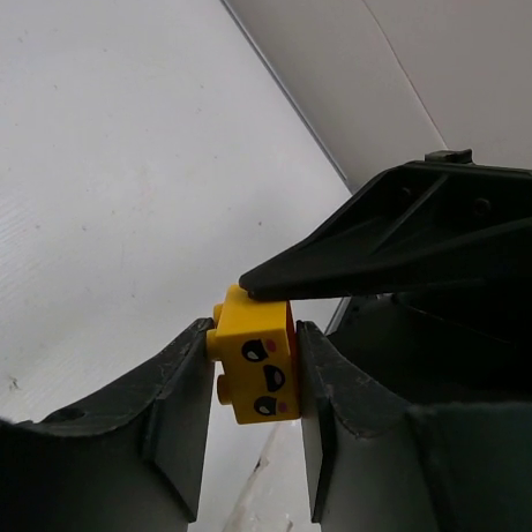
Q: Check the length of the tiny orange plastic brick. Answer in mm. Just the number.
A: 37
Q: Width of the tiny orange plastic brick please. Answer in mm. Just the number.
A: 24
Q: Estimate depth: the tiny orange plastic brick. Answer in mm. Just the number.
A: 121
